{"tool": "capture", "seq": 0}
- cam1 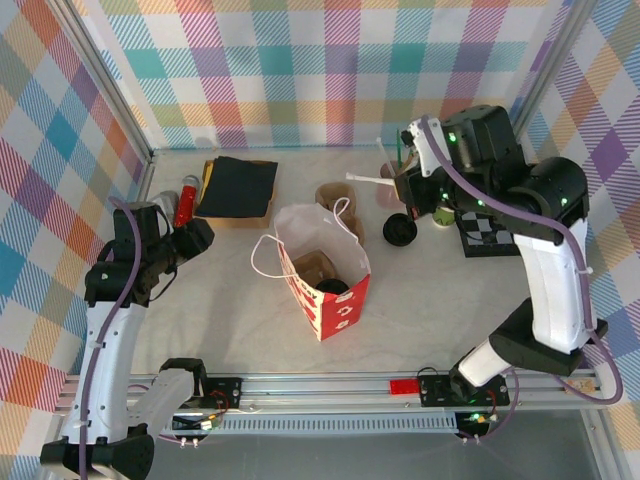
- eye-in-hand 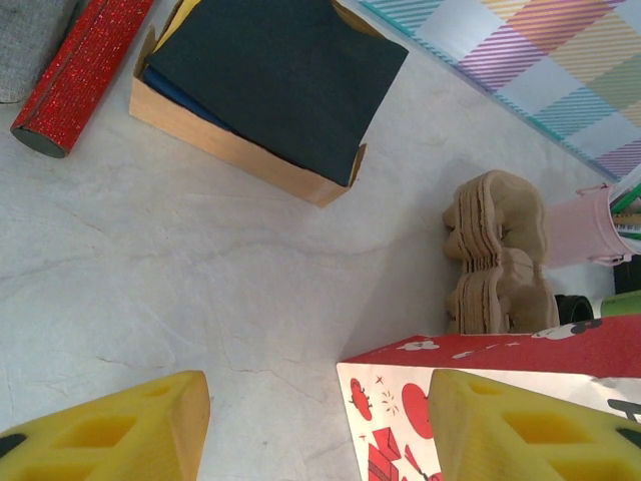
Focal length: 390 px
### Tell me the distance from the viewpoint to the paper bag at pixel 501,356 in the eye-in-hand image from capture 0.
24.1 centimeters

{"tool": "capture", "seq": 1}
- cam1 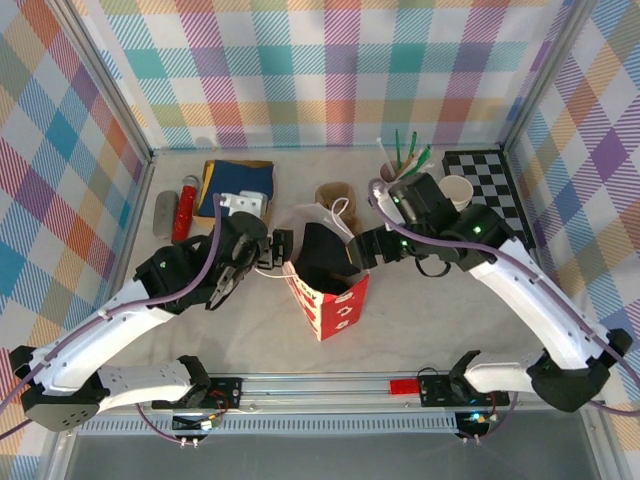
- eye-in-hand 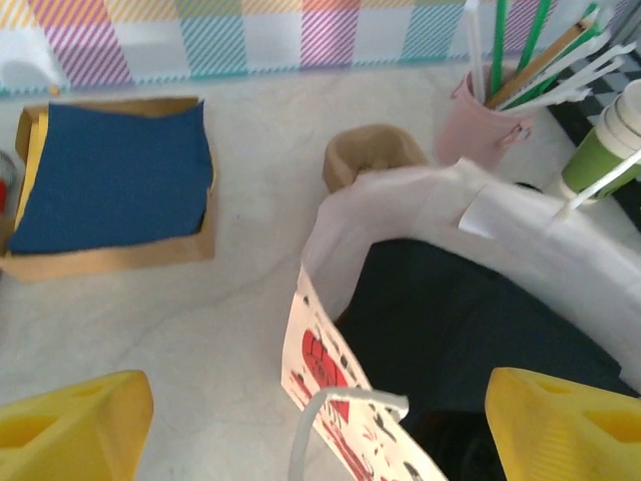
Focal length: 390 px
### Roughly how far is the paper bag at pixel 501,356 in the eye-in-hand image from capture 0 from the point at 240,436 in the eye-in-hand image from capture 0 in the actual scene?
21.7 centimeters

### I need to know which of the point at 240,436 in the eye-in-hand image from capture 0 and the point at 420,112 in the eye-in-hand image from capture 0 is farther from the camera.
the point at 420,112 in the eye-in-hand image from capture 0

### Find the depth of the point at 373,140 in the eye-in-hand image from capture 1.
45.6 centimeters

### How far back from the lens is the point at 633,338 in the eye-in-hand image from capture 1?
20.5 centimeters

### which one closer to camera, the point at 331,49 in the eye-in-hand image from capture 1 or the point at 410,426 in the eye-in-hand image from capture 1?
the point at 410,426 in the eye-in-hand image from capture 1

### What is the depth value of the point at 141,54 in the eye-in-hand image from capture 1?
57.1 centimeters

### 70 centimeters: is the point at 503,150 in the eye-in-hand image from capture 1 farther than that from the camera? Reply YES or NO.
NO

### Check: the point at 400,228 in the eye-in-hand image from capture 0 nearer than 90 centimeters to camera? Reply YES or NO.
YES

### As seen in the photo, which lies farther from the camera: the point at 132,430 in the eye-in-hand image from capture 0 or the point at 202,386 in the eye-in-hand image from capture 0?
the point at 202,386 in the eye-in-hand image from capture 0

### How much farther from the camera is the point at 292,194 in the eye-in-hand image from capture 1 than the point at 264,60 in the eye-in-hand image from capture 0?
12.3 centimeters

